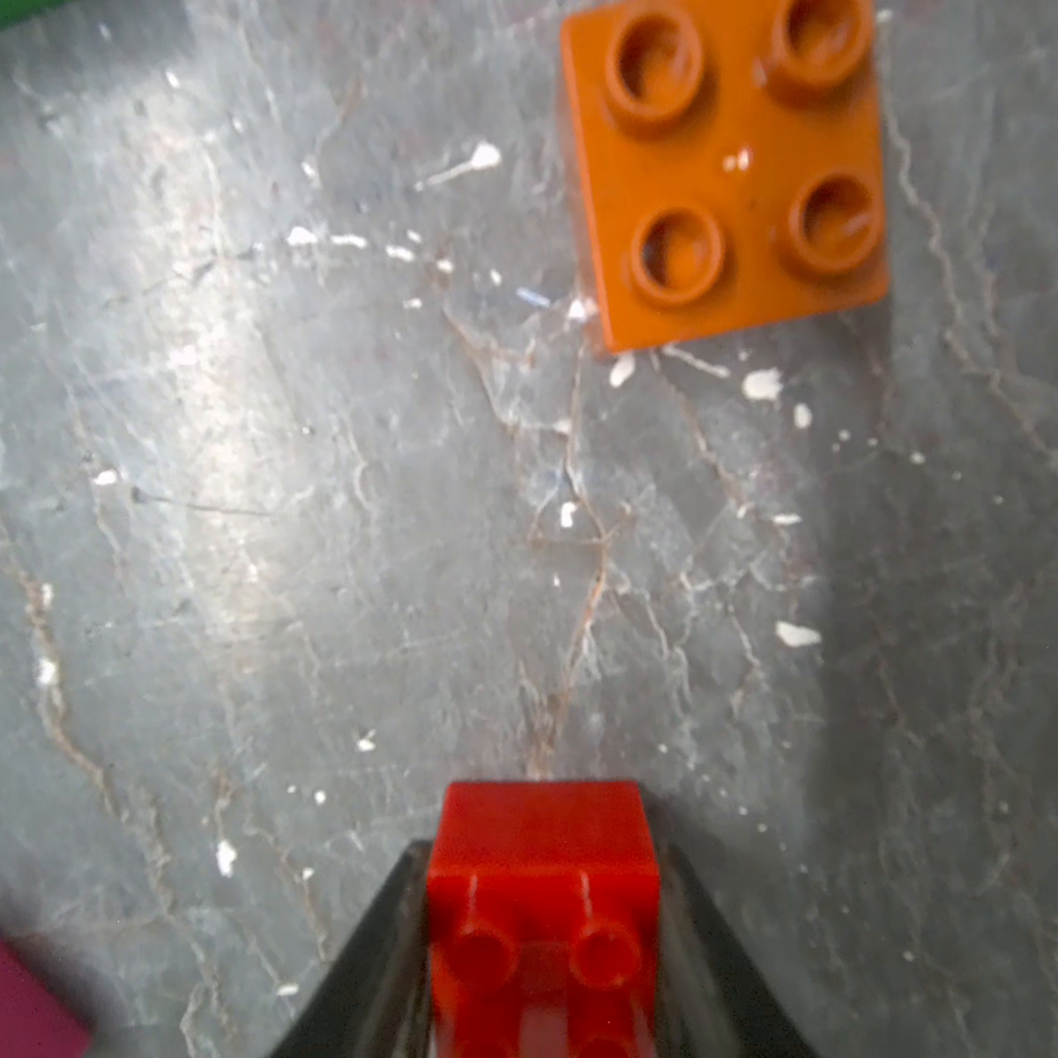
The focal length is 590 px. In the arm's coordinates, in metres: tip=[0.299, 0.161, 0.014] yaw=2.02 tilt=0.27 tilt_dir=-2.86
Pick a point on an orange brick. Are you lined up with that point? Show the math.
Orange brick: pixel (725, 108)
Going straight down, the gripper lands at: (553, 869)
Error right in the image ≈ 0.017 m
Error up in the image ≈ 0.097 m
Image right, in the arm's axes = (cos(yaw), sin(yaw)) = (cos(2.02), sin(2.02)) = (-0.434, 0.901)
Image up, in the arm's axes = (-sin(yaw), cos(yaw)) = (-0.901, -0.434)
Move = error right × image right + error up × image up = 0.017 × (-0.434, 0.901) + 0.097 × (-0.901, -0.434) = (-0.095, -0.027) m
Target = tip + move = (0.299, 0.161) + (-0.095, -0.027) = (0.204, 0.134) m
Length of the move = √((-0.095)² + (-0.027)²) = 0.099 m
Lined up (within 0.02 m)? 0.099 ≥ 0.02, so no
